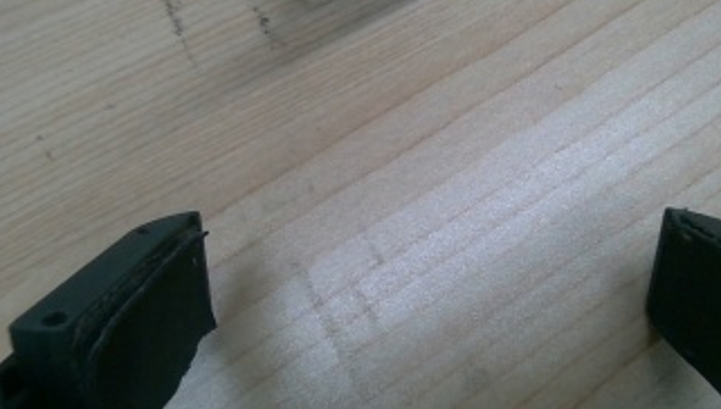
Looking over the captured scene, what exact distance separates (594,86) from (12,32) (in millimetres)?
160

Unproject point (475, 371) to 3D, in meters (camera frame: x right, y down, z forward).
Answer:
(0.024, 0.035, 0.100)

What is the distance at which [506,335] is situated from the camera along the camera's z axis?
0.333 feet

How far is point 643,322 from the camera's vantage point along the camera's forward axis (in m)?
0.100

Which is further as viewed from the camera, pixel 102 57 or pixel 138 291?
pixel 102 57

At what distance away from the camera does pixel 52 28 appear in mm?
141

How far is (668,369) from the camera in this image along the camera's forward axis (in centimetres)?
9.6

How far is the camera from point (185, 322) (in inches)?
3.15

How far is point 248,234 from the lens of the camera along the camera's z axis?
11.5 cm

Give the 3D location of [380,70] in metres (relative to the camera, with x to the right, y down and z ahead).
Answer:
(0.005, -0.034, 0.124)

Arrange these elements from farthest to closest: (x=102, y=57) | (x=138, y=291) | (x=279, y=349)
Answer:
(x=102, y=57), (x=279, y=349), (x=138, y=291)

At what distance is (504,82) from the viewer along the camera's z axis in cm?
11.9

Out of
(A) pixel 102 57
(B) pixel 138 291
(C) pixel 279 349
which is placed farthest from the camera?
(A) pixel 102 57

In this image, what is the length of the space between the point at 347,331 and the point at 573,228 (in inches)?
2.17

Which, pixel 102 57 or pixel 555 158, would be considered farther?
pixel 102 57

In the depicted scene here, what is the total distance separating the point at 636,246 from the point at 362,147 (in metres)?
0.066

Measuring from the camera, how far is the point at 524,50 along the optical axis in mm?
121

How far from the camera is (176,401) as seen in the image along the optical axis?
0.343 feet

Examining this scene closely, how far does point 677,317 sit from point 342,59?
0.094m

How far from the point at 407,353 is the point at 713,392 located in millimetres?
61

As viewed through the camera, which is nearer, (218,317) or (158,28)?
(218,317)

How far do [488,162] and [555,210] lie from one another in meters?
0.019

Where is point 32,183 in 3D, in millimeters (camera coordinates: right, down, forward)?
(-83, -5, 126)
